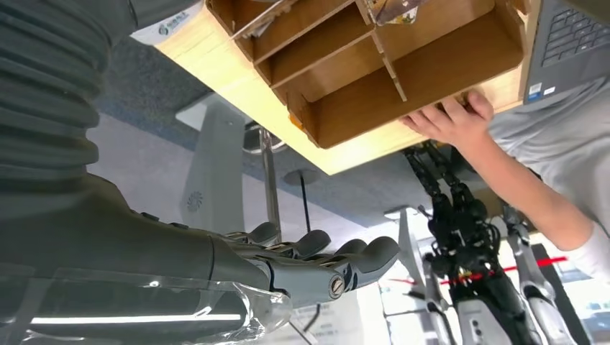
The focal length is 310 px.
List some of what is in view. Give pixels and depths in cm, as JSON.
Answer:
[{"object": "box", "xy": [403, 80], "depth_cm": 29.4}]

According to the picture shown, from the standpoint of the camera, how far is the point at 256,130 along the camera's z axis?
2082 mm

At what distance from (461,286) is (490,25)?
1.866 m

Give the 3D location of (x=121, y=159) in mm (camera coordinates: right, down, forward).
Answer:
(-1292, -121, 2175)

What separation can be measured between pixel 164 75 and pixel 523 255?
1977 millimetres

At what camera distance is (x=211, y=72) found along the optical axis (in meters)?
0.396

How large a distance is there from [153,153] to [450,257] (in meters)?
2.078

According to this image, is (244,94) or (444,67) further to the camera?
(244,94)

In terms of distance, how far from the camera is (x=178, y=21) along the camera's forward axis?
0.296 m

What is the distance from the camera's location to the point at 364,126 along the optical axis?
30.2cm

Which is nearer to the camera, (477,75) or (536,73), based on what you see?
(477,75)

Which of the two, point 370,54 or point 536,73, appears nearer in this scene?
point 370,54

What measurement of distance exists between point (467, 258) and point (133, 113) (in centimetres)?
204.9

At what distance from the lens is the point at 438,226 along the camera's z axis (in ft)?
6.775

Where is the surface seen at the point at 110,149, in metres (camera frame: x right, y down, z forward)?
(-1.294, -0.182, 2.055)

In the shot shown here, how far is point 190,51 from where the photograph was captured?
0.362 meters

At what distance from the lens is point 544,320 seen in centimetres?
136.2

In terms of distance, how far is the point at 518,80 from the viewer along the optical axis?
1.584 feet
